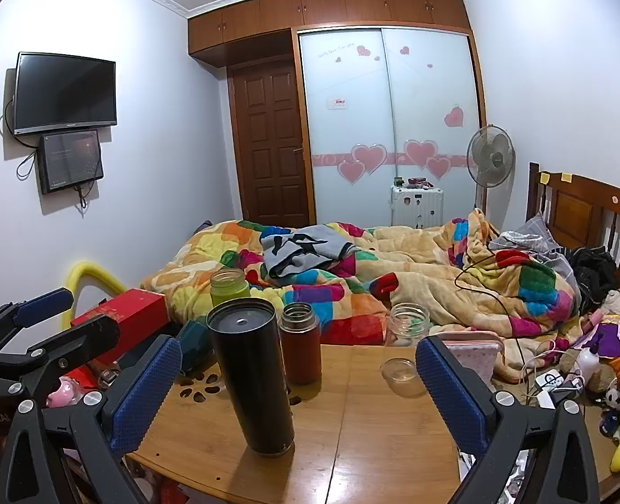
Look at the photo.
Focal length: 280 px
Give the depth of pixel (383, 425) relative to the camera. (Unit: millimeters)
321
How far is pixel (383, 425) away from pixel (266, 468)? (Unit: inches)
6.6
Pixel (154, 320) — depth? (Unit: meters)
0.696
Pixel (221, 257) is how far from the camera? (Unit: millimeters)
1166
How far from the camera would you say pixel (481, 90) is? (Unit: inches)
68.1
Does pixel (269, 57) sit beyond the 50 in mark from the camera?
Yes.
